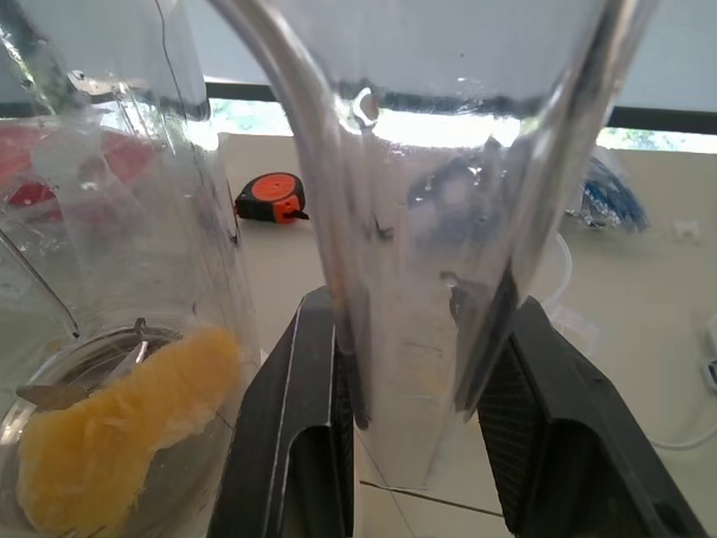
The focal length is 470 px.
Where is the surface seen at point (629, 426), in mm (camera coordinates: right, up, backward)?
(35, -21, -62)

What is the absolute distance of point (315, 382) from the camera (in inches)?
2.50

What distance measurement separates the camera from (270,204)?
1.452 ft

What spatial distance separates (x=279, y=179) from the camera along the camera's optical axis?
474mm

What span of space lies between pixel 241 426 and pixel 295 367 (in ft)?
0.035

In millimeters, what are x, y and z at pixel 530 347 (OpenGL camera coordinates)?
(25, -12, -70)

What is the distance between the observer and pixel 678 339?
13.14 inches

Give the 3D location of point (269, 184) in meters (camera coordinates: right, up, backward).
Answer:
(-0.088, 0.085, -0.465)

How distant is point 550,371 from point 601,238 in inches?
15.20

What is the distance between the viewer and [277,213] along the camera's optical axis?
17.44 inches

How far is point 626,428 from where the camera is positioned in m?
0.061

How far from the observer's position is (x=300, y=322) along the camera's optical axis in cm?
7.4

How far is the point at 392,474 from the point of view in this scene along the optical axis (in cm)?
9.7

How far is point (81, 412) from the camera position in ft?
0.304
